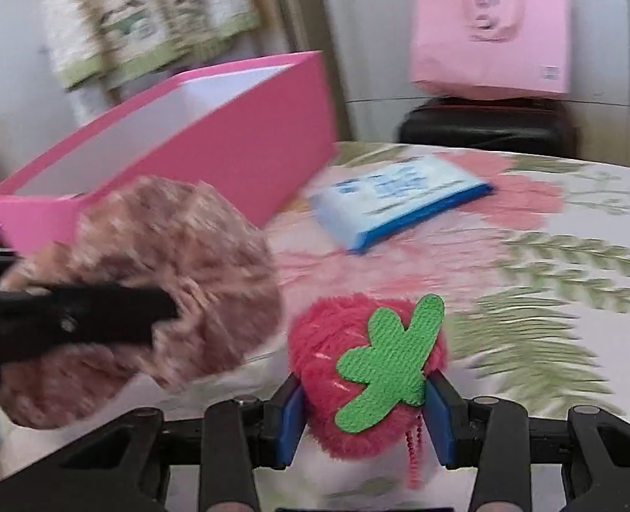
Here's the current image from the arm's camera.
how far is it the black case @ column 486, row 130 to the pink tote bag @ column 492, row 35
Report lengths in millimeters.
Just about 196 mm.
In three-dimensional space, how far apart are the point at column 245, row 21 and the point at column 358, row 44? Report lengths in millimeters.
Estimated: 322 mm.
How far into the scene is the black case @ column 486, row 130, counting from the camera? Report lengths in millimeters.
Estimated at 800 mm.
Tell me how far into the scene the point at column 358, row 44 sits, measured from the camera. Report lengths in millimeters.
Roughly 1036 mm from the viewpoint.
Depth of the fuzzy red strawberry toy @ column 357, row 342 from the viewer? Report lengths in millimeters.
Its depth is about 136 mm.
